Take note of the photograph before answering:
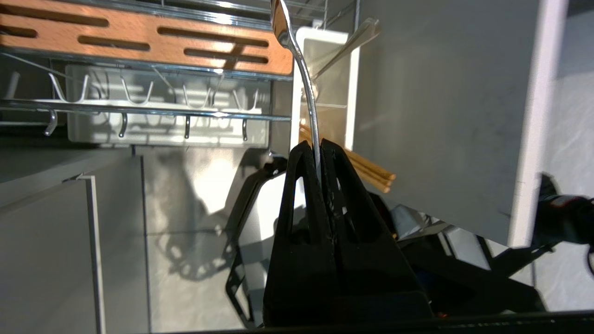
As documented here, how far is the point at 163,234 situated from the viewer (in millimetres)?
894

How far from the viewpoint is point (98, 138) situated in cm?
63.3

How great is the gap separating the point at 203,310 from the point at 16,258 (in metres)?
0.769

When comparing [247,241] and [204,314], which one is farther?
[204,314]

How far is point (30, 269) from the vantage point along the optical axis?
287 millimetres

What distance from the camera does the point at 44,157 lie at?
15.87 inches

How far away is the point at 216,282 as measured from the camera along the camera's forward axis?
94.6cm

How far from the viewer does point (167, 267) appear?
0.907 metres

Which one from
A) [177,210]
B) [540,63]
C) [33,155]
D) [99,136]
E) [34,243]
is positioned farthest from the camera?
[177,210]

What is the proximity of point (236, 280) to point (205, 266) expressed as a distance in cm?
25.2

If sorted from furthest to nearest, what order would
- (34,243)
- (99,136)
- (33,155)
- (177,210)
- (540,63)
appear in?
(177,210) > (99,136) > (33,155) > (34,243) > (540,63)

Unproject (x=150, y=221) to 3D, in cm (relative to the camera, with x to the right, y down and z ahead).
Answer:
(-42.2, 14.9, 87.9)

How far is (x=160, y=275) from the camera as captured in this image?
0.905 m

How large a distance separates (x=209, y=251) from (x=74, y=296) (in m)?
0.565

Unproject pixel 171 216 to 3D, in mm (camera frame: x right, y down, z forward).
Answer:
(-364, 134, 891)

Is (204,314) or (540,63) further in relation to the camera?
(204,314)

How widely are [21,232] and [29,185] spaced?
4.6 centimetres

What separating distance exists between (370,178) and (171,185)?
2.334 ft

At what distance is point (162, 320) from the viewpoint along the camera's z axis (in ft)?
3.010

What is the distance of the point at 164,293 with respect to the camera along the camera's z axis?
0.912 meters

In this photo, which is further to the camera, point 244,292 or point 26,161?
point 244,292

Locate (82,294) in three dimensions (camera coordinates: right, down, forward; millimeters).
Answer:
(-280, 163, 396)

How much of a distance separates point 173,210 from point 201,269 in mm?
206
